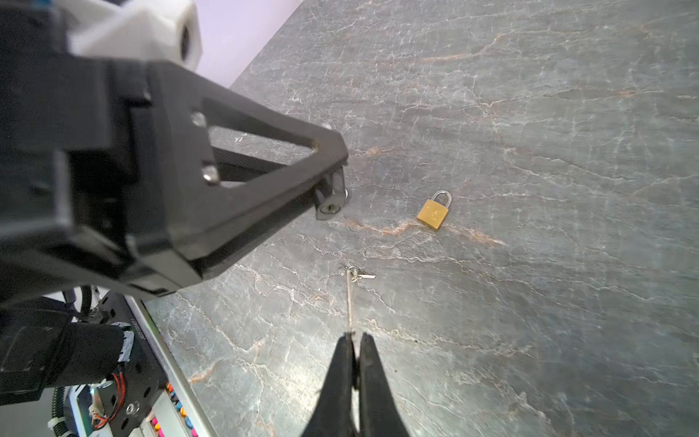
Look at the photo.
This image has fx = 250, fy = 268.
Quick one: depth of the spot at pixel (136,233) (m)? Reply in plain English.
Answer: The camera is separated from the spot at pixel (136,233) by 0.069 metres.
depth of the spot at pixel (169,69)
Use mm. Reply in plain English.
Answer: The range from the camera to the spot at pixel (169,69) is 89 millimetres.
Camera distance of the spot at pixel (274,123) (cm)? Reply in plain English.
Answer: The distance between the lens and the spot at pixel (274,123) is 11.1 centimetres.
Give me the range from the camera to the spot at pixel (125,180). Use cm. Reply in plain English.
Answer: Along the camera's viewing axis, the spot at pixel (125,180) is 7.1 centimetres out.
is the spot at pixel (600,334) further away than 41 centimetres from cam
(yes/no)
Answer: no
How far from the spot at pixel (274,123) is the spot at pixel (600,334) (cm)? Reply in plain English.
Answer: Straight-line distance, the spot at pixel (600,334) to the spot at pixel (274,123): 26.6 centimetres.
